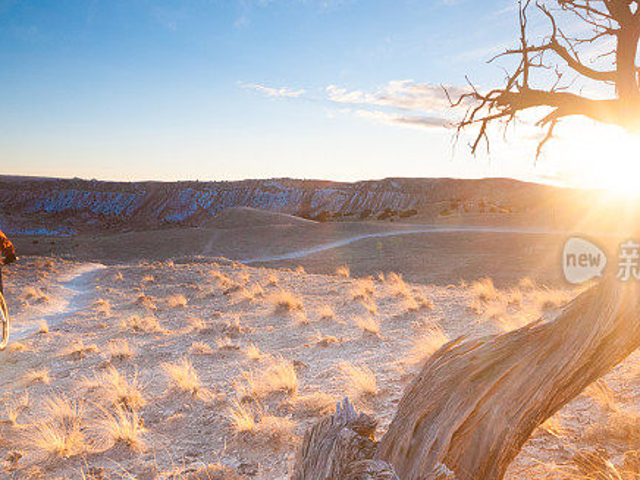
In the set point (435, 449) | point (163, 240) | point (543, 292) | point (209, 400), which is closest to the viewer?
point (435, 449)

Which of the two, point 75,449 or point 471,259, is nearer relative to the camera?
point 75,449

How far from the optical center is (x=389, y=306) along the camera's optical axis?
43.5 ft

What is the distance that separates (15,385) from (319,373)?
4.99 metres

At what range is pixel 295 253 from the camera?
41769 mm

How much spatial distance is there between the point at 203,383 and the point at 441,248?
30.4 m

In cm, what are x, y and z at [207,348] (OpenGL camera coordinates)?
(-227, -221, -925)

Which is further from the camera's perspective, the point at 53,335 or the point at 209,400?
the point at 53,335

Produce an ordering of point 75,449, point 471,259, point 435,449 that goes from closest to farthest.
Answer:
point 435,449
point 75,449
point 471,259

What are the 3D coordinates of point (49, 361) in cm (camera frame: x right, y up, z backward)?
(-510, -232, -853)

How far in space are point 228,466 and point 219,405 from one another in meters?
1.64

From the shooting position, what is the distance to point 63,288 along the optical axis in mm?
17508

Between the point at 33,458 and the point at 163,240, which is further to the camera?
the point at 163,240

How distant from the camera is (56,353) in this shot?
29.6 ft

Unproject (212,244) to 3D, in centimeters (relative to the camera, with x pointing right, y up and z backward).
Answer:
(-1106, -63, -4744)

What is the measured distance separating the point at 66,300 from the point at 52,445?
11761 millimetres

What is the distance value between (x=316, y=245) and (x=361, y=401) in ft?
125

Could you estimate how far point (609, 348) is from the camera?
3.36m

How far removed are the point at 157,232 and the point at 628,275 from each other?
182 ft

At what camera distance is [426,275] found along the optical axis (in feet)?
88.4

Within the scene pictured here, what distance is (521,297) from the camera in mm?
13868

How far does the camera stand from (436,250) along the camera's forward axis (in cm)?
3530

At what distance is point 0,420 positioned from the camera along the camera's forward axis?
5.83 meters
